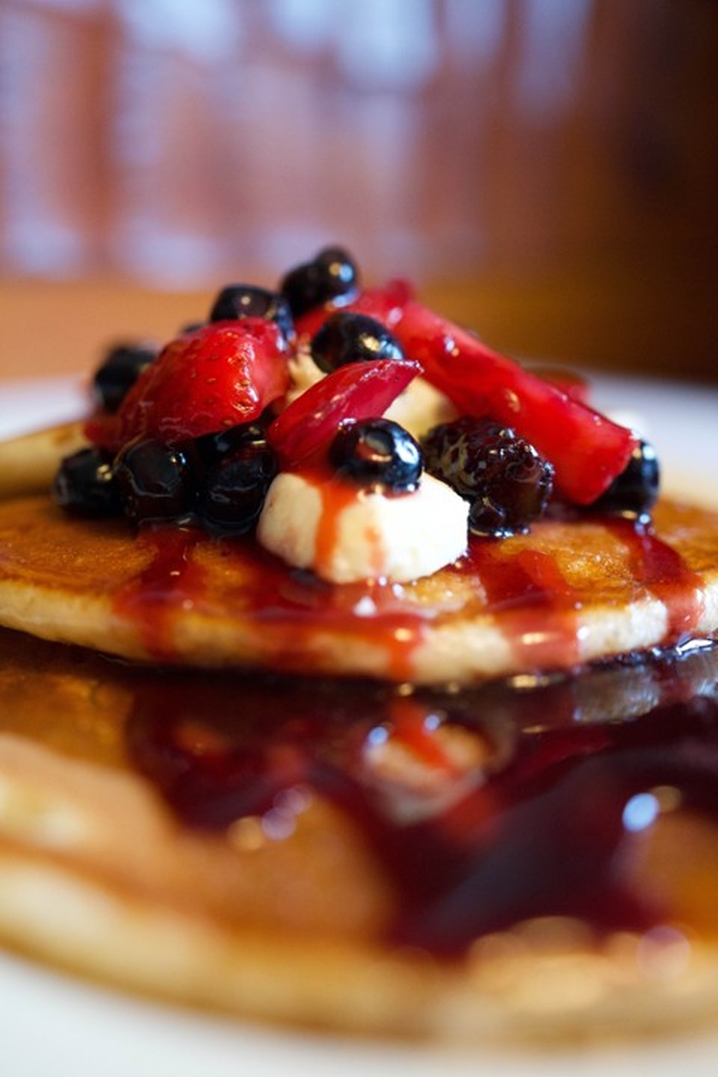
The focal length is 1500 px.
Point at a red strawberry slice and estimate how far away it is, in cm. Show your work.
Location: (501, 392)
Opposite edges: (358, 296), (621, 470)
Apparent span = sqrt((621 - 358)^2 + (470 - 296)^2) = 315 px
Physical span ≈ 4.2 cm
Depth = focal length * physical span / apparent span = 1500 * 4.2 / 315 = 20.0 cm
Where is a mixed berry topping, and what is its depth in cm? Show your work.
Location: (337, 422)
Opposite edges: (99, 404), (651, 449)
Apparent span = sqrt((651 - 99)^2 + (449 - 404)^2) = 554 px
Physical span ≈ 7.1 cm
Depth = focal length * physical span / apparent span = 1500 * 7.1 / 554 = 19.2 cm
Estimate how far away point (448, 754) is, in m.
0.164
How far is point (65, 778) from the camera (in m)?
0.164
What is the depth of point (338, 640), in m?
0.168
